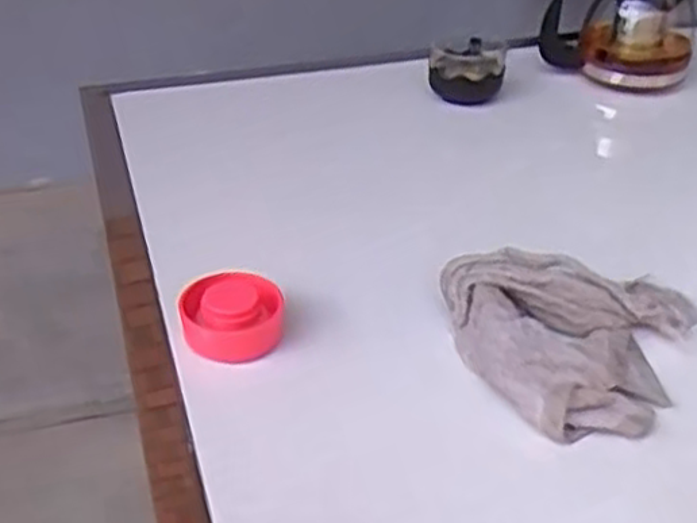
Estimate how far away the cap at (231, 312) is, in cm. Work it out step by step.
Opposite edges: (178, 315), (284, 315)
True span ~ 7.3 cm
Span in the image = 284 - 178 = 106 px
Focal length ~ 900 px
Depth = focal length * true span / span in the image = 900 * 7.3 / 106 = 62.0 cm
